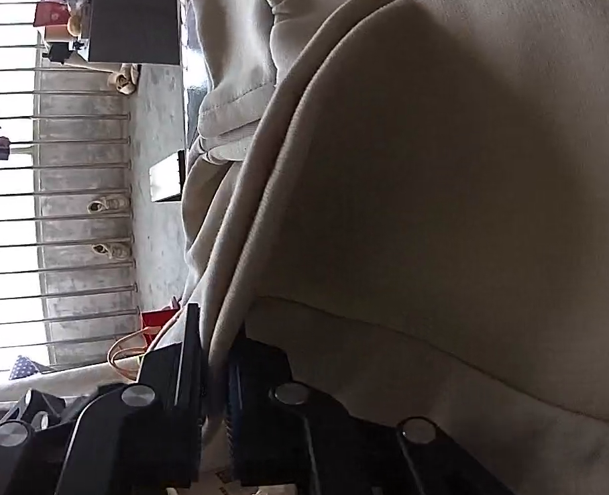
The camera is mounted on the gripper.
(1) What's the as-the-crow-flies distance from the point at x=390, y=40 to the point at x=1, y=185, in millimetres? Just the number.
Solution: 2508
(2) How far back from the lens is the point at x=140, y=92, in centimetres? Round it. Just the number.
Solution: 203
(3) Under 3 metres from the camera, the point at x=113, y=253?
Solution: Yes.
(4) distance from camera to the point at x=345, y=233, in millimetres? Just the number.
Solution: 118
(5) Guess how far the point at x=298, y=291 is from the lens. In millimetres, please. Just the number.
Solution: 121
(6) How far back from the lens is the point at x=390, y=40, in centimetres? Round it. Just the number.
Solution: 10
